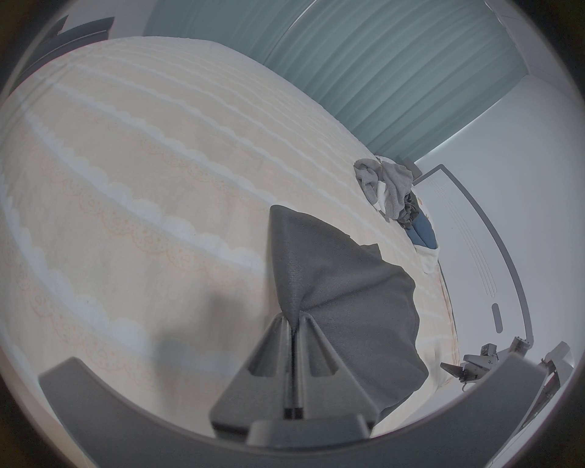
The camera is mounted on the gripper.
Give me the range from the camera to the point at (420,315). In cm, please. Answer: 29.9 centimeters
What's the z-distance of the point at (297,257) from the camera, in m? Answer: 0.131 meters
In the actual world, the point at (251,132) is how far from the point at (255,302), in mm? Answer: 231 millimeters
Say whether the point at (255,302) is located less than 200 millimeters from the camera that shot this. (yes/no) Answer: Yes
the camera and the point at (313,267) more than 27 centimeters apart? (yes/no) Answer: No
